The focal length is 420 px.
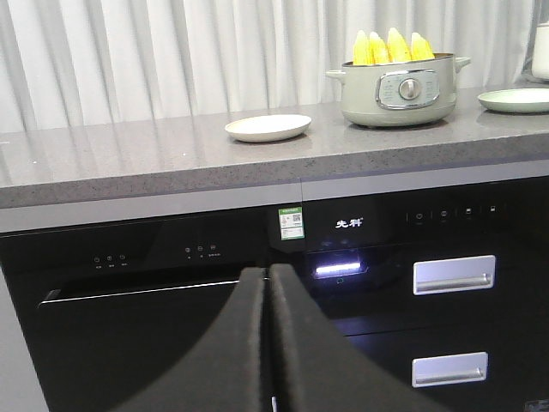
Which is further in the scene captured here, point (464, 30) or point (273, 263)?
point (464, 30)

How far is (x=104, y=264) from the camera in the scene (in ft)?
2.720

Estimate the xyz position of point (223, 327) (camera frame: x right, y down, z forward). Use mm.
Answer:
(-8, 28, 86)

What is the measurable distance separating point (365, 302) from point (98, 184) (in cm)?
57.0

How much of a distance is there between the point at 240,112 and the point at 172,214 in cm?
60.9

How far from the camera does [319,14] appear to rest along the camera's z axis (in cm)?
127.1

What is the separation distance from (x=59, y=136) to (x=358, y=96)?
0.851m

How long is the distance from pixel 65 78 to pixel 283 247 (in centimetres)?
95.2

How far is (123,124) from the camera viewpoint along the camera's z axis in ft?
4.382

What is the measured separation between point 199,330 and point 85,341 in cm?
23.0

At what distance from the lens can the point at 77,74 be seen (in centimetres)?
132.8

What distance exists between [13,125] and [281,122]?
91.3cm

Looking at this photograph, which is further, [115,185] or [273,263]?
[273,263]

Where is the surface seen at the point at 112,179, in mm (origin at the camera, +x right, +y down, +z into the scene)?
(-272, -16, 771)

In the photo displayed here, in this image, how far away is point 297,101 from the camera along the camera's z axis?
137.5 cm

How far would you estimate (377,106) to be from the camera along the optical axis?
866 millimetres

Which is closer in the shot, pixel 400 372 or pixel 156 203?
pixel 156 203

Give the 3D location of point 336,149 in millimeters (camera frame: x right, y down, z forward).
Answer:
(134, -73, 795)

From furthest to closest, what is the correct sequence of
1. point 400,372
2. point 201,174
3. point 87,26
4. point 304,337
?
point 87,26 → point 400,372 → point 201,174 → point 304,337

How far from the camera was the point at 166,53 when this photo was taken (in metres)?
1.307

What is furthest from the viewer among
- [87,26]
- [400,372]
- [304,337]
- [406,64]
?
[87,26]

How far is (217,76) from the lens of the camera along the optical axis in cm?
133.8

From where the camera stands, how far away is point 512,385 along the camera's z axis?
0.972 meters
